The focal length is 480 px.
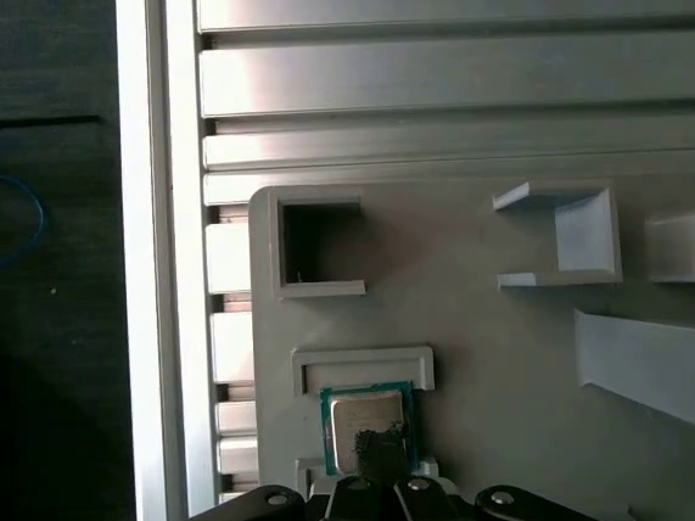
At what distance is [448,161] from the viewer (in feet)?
0.723

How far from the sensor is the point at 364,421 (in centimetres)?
19.4

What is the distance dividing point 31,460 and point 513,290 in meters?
1.208

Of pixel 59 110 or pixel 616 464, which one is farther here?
pixel 59 110

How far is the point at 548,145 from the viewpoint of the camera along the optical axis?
0.223 metres

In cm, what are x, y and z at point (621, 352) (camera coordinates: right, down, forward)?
(10.4, 3.5, 18.2)

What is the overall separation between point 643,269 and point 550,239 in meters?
0.045

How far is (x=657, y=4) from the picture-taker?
8.86 inches

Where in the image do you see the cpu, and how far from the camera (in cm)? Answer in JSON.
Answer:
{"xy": [363, 414], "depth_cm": 19.5}

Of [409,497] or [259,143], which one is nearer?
[409,497]

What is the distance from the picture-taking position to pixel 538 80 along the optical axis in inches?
8.77

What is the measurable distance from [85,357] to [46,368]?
0.294ft

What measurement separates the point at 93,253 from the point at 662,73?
3.636 ft

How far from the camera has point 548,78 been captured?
22.3 centimetres

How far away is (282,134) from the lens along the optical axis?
22.0 centimetres

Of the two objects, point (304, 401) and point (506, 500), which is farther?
point (304, 401)

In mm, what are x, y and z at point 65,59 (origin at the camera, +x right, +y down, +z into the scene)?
(-645, -461, 1090)

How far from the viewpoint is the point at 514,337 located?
0.693ft
